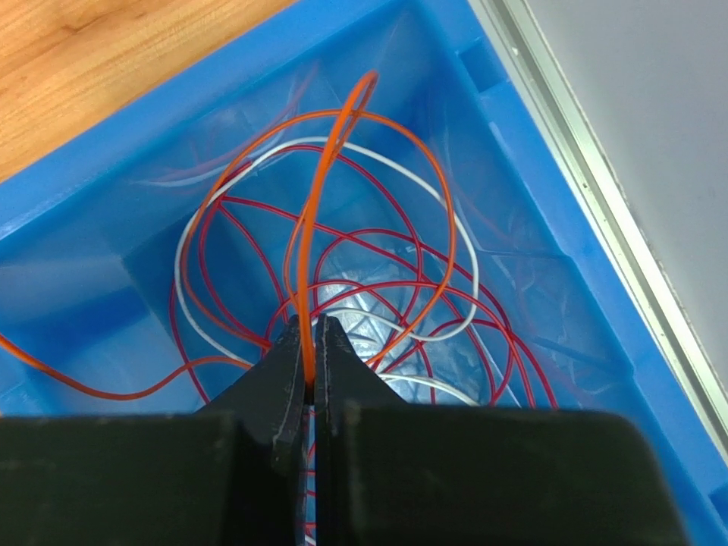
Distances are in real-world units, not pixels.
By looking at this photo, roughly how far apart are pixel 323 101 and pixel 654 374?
121 mm

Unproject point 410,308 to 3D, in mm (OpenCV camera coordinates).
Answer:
(21, 17, 233)

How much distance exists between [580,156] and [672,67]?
0.226ft

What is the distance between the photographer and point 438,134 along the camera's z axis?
16.0 cm

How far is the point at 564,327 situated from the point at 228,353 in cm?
14.2

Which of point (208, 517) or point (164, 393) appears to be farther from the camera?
point (164, 393)

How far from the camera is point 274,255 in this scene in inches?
8.87

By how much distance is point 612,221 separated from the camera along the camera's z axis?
301 mm

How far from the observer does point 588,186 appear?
30.1cm

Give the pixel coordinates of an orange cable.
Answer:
(311, 211)

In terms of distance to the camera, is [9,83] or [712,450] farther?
[9,83]

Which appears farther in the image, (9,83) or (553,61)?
(553,61)

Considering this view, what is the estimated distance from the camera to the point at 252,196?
0.222 m

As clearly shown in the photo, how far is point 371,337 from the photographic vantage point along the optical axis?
23.5 centimetres

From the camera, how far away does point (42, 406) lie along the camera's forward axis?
11.3 cm

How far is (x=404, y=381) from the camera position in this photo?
236mm

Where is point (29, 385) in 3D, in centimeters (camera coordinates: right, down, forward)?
(-8.3, 2.8, 11.2)

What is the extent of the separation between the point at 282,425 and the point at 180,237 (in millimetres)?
168
